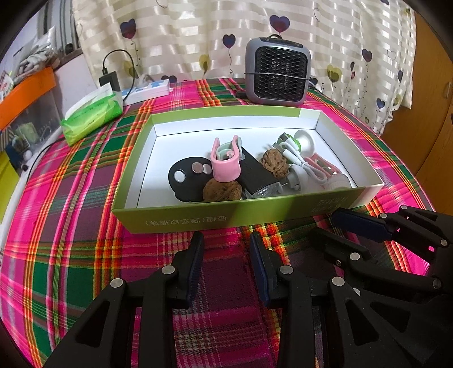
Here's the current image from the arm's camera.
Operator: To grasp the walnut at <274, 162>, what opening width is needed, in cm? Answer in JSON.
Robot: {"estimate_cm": 2.8}
